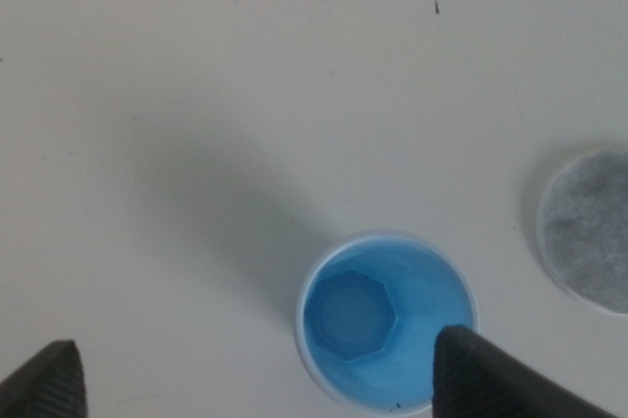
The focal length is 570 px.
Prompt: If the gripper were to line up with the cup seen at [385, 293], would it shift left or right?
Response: Right

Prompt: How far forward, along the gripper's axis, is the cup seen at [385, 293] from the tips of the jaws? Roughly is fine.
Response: Approx. 160 millimetres

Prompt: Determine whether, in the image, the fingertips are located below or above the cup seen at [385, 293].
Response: Below

